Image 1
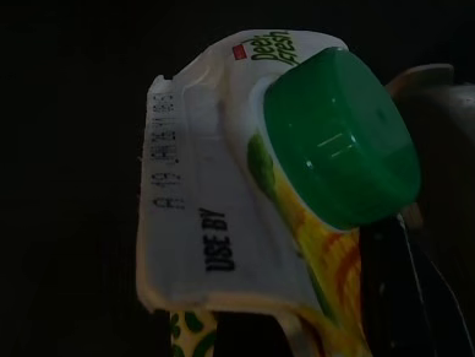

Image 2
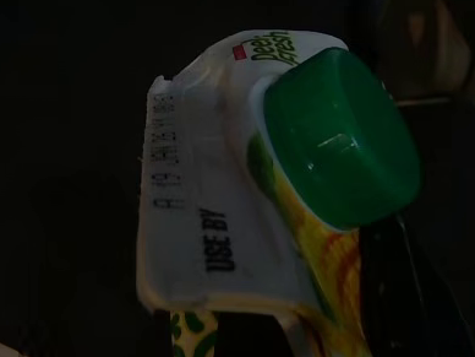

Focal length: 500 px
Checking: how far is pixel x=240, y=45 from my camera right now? About 103 millimeters
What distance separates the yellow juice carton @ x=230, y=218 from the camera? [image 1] About 66 millimeters
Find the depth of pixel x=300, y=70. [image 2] About 72 millimeters
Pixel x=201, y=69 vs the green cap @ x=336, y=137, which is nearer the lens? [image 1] The green cap @ x=336, y=137
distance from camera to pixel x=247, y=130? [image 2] About 71 millimeters
